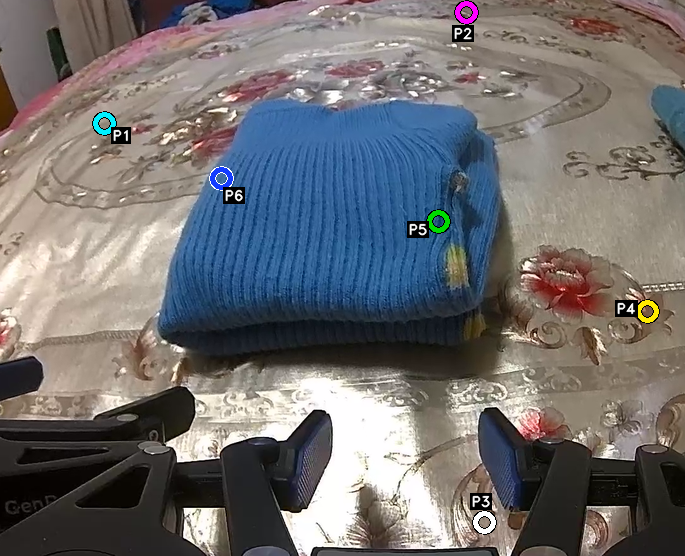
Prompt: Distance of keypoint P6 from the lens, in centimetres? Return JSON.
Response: {"estimate_cm": 27.0}

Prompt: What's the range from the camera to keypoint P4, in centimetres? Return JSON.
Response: {"estimate_cm": 21.3}

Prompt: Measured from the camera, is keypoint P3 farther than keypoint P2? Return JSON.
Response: {"estimate": false}

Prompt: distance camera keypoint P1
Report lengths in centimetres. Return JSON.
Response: {"estimate_cm": 60.8}

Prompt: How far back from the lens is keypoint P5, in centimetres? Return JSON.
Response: {"estimate_cm": 20.4}

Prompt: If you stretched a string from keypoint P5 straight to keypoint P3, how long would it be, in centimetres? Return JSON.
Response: {"estimate_cm": 12.7}

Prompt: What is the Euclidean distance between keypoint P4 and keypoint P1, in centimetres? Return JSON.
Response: {"estimate_cm": 69.2}

